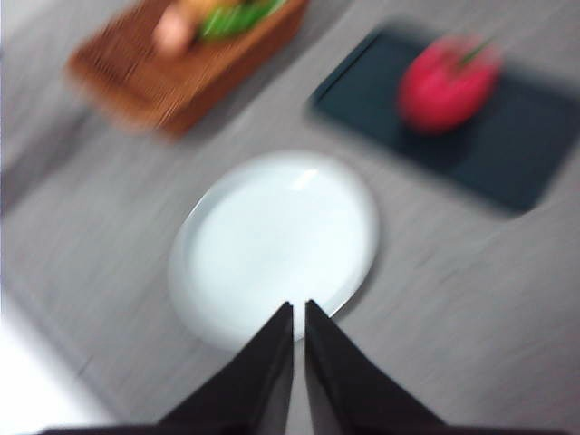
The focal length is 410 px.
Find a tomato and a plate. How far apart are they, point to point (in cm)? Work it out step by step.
Tomato: pixel (448, 83), depth ~ 38.0 cm
Plate: pixel (285, 230), depth ~ 40.2 cm
Gap in the image plane ~ 20.5 cm
Depth gap = 40.2 - 38.0 = 2.2 cm
Straight-line distance = sqrt(gap in the image plane**2 + depth gap**2) = sqrt(20.5**2 + 2.2**2) = 20.6 cm
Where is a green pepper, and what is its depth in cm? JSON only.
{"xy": [224, 23], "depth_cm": 52.5}
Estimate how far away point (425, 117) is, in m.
0.402
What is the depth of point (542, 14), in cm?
50.6
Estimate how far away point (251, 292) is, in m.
0.375
